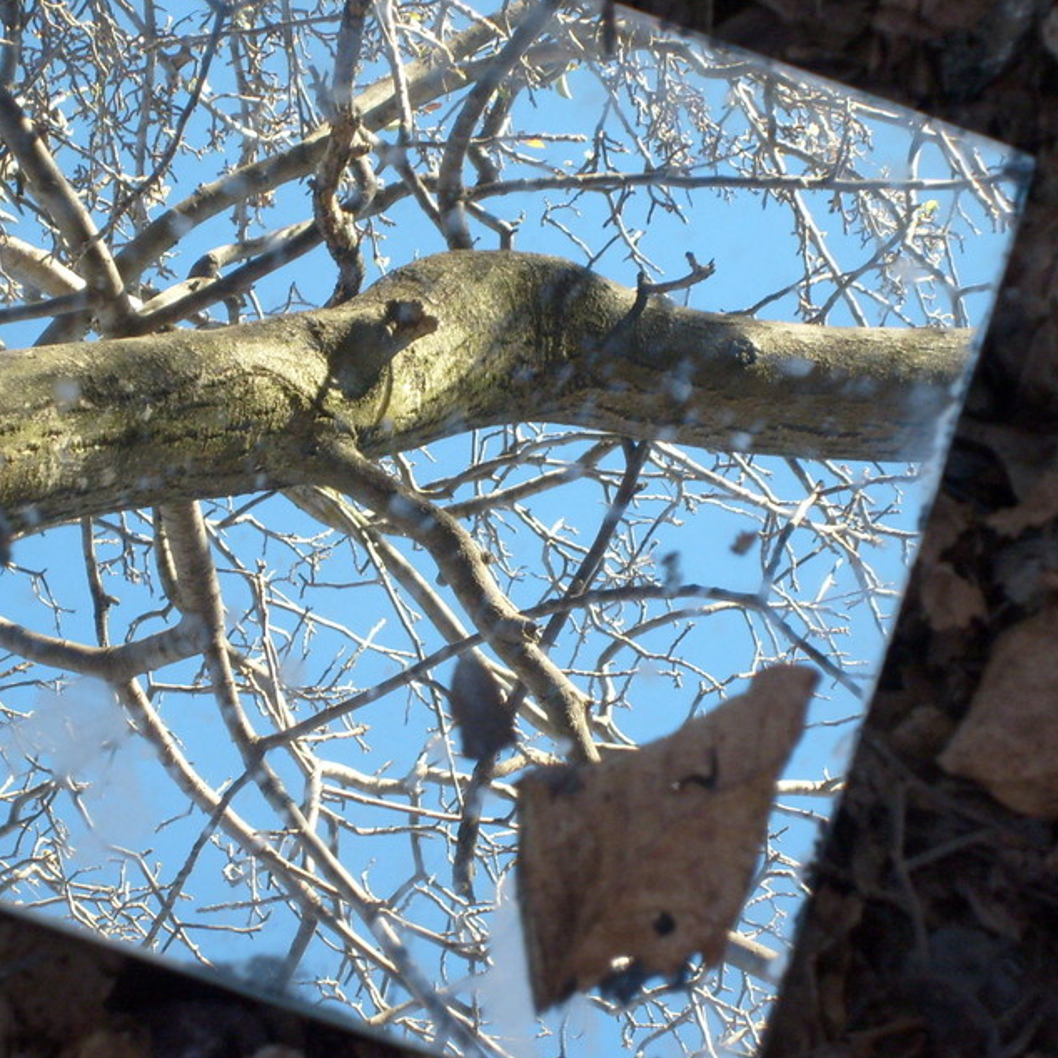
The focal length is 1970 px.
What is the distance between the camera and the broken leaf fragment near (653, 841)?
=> roughly 0.289 m
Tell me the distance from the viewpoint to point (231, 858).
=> roughly 0.291 m
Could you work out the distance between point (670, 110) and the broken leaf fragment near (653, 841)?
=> roughly 0.110 m
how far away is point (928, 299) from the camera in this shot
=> roughly 0.305 m
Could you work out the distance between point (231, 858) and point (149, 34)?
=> roughly 0.128 m
